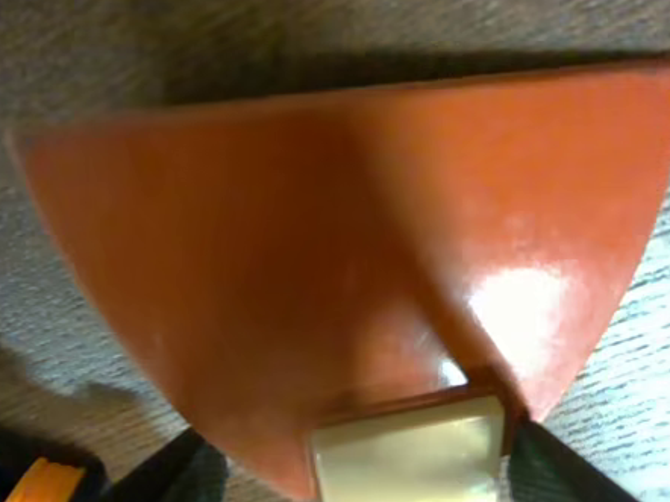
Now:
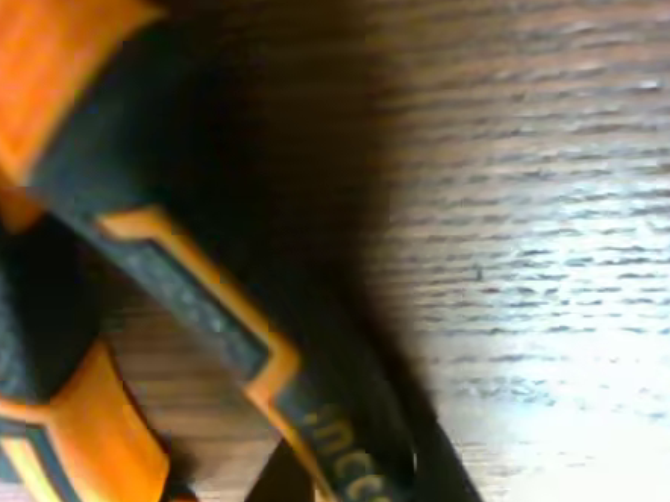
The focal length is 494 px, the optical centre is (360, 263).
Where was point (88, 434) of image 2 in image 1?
out of view
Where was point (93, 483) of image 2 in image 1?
out of view
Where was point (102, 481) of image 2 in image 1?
out of view
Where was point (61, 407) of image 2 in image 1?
out of view
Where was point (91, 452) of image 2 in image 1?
out of view
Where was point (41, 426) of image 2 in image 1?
out of view
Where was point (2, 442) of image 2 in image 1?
out of view
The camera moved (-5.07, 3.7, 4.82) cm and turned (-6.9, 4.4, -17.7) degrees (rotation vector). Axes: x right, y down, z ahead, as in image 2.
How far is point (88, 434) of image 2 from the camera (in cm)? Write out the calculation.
Match in image 1: out of view, so can't triangulate
Depth ≈ 7.9 cm
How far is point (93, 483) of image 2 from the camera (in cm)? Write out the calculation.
Match in image 1: out of view, so can't triangulate
Depth ≈ 8.0 cm
